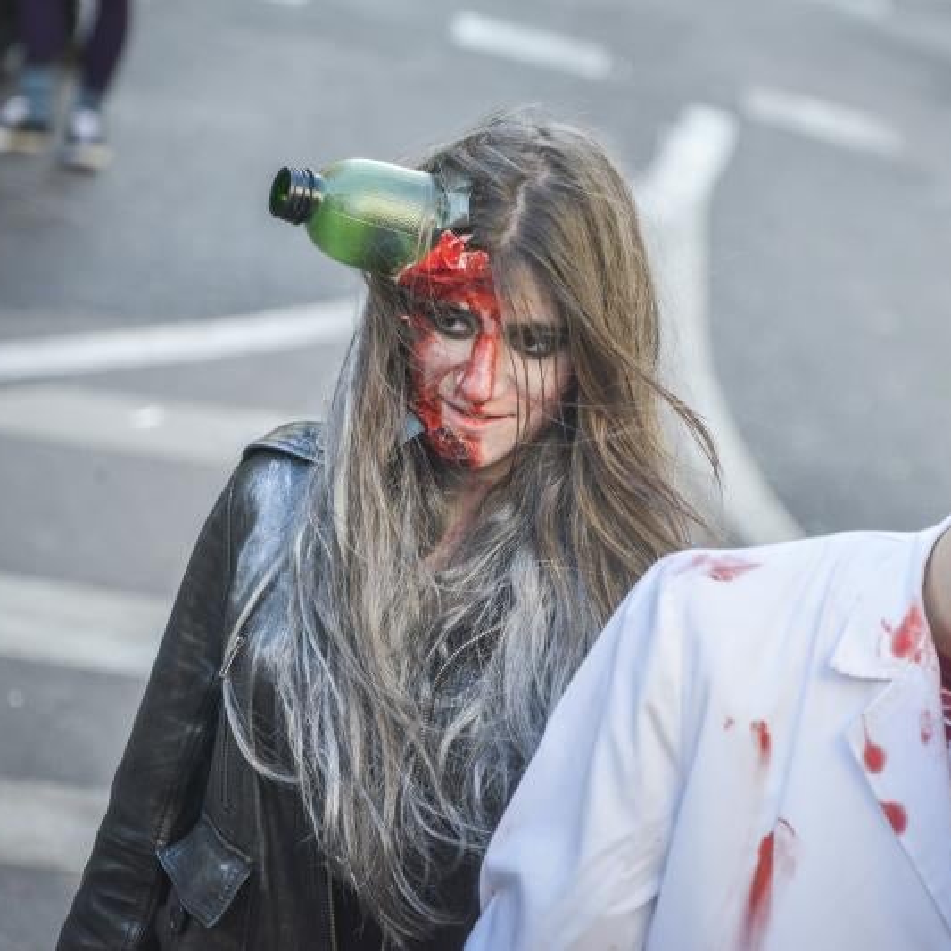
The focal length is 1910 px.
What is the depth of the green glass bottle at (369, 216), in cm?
289.1
